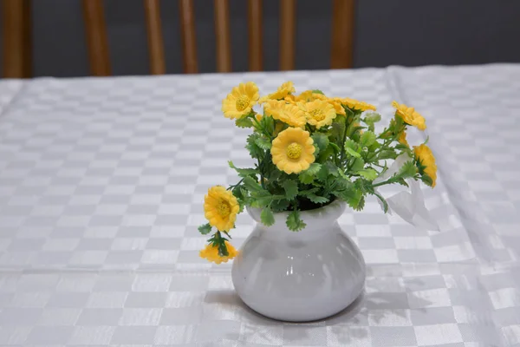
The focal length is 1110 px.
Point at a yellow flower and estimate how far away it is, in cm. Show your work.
Location: (293, 150)
Edge pixels: (288, 173), (297, 127)
Size in the image = sqrt((297 - 288)^2 + (173 - 127)^2) = 47 px
Physical size ≈ 3.1 cm
Distance = focal length * physical size / size in the image = 1110 * 3.1 / 47 = 73.2 cm
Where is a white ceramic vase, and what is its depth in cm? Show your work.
Location: (300, 266)
Edge pixels: (232, 278), (362, 256)
Size in the image = sqrt((362 - 232)^2 + (278 - 256)^2) = 132 px
Physical size ≈ 9.6 cm
Distance = focal length * physical size / size in the image = 1110 * 9.6 / 132 = 80.7 cm
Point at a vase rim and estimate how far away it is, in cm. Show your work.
Location: (307, 214)
Edge pixels: (250, 214), (344, 210)
Size in the image = sqrt((344 - 250)^2 + (214 - 210)^2) = 94 px
Physical size ≈ 6.7 cm
Distance = focal length * physical size / size in the image = 1110 * 6.7 / 94 = 79.1 cm
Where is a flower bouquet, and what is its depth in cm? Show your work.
Location: (309, 158)
Edge pixels: (209, 189), (424, 125)
Size in the image = sqrt((424 - 209)^2 + (189 - 125)^2) = 224 px
Physical size ≈ 15.6 cm
Distance = focal length * physical size / size in the image = 1110 * 15.6 / 224 = 77.3 cm
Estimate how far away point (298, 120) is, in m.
0.752
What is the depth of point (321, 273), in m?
0.797
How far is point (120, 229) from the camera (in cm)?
99.8
